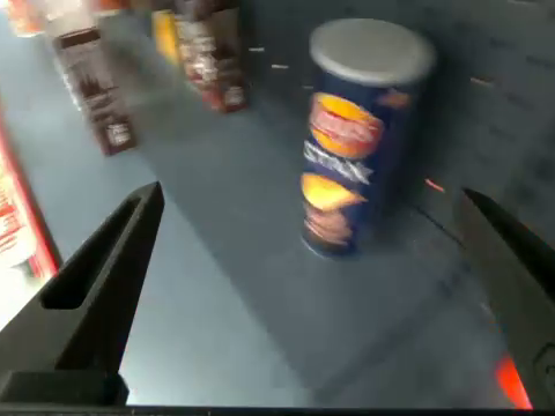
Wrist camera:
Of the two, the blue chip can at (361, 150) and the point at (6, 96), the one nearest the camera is the blue chip can at (361, 150).
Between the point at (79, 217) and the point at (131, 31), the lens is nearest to the point at (79, 217).
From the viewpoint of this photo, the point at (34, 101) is 0.543 metres away.
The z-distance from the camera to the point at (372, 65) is 0.234 metres.
